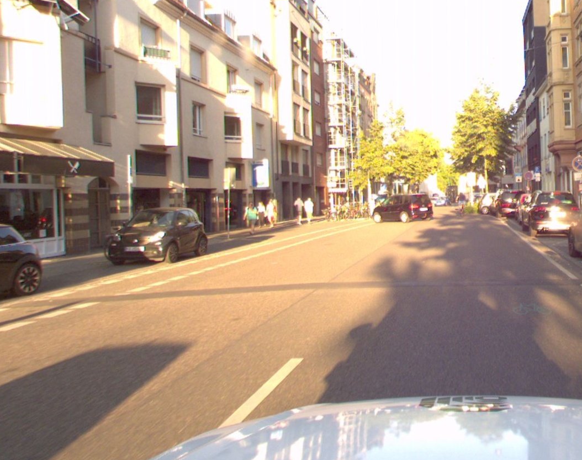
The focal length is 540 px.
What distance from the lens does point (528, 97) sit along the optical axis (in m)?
49.0

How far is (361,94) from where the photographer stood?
68929 mm

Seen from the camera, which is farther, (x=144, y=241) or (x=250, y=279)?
(x=144, y=241)

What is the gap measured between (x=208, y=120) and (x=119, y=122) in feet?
23.5

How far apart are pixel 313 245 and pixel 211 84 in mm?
14480

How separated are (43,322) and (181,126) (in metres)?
19.1

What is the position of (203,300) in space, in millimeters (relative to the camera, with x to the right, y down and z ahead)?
(-1236, 1076, 9391)

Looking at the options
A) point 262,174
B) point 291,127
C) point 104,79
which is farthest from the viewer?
point 291,127

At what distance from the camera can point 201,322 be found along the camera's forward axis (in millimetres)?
7811

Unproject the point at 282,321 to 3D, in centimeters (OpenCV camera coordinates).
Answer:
(-3, 111, 709)

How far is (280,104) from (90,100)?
58.0ft

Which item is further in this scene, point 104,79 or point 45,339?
point 104,79

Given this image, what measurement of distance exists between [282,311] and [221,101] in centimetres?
2509

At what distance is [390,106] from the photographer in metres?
52.8

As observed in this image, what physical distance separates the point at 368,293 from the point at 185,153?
20504mm

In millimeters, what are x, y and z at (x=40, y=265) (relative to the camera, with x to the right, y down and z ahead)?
(-4611, 635, 12613)

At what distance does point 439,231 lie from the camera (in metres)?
21.9

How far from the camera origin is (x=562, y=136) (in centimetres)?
2942

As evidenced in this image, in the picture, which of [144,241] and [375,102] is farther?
[375,102]

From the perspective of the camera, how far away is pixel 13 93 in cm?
1849

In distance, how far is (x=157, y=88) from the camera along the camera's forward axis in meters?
24.8

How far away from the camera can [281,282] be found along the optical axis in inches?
414

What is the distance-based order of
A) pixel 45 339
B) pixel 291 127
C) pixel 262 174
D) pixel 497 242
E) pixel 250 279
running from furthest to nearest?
pixel 291 127, pixel 262 174, pixel 497 242, pixel 250 279, pixel 45 339
